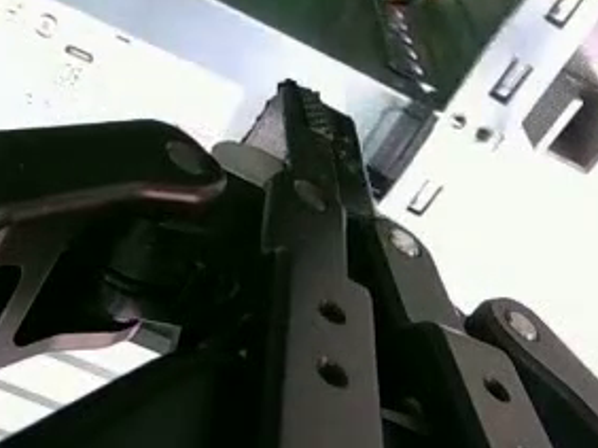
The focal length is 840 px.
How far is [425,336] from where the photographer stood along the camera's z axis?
104mm

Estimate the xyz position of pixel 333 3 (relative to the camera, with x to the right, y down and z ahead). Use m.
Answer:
(0.010, -0.067, 0.253)

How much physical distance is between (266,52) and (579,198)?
0.26 metres

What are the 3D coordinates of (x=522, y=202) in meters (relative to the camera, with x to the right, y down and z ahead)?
(0.110, -0.011, 0.424)

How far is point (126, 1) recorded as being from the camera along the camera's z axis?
20.6 cm

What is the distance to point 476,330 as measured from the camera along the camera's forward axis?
0.406 feet

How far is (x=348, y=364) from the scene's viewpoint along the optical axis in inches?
3.51

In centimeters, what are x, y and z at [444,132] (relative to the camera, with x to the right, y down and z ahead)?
(3.6, -2.3, 21.1)

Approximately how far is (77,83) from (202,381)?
0.486 feet

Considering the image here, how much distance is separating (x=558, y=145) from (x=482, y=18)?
0.452 feet

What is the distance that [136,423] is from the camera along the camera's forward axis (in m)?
0.08

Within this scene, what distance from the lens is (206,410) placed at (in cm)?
8.4

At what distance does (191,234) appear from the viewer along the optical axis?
115 mm

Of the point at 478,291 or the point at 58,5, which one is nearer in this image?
the point at 58,5

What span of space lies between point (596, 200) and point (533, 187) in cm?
3.3

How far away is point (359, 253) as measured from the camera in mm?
131

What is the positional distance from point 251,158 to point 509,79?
90 mm

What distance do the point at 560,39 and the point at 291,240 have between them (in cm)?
11.5

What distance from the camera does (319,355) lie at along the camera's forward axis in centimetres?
8.8
